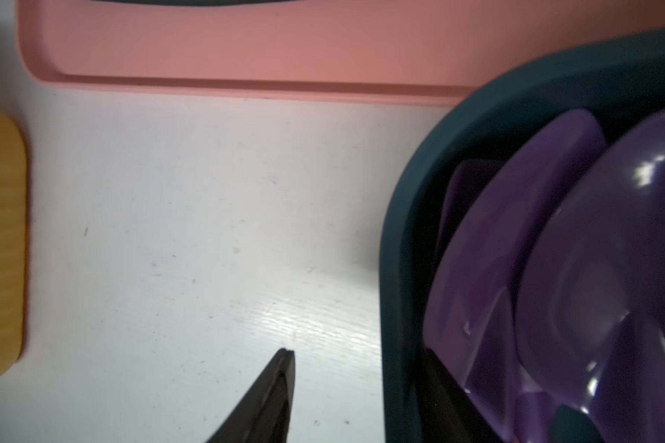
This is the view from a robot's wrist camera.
L/R of the pink tray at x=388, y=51 w.r.t. gripper:
right
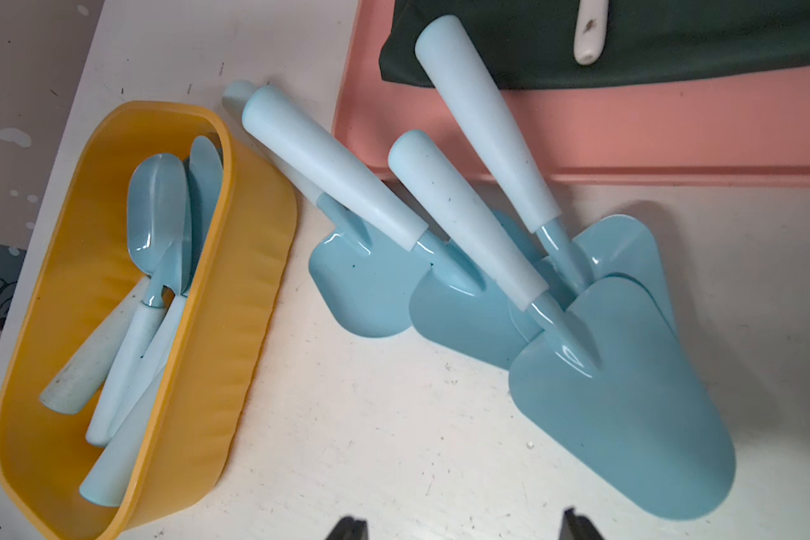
L/R of the yellow box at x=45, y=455 w.r.t. gripper:
left
